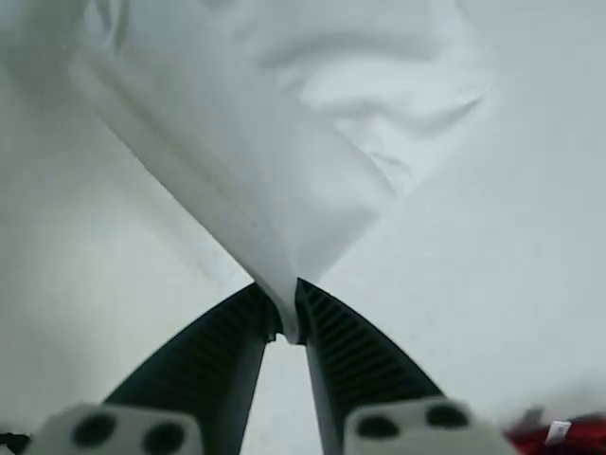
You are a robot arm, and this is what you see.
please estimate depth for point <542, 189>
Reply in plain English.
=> It's roughly 24.1 cm from the lens.
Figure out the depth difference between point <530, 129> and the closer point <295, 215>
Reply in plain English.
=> Around 5.0 cm, I think.
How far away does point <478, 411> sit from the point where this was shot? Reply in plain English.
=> Roughly 26.3 cm from the viewpoint.
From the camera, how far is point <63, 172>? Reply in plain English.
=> It's about 18.6 cm away.
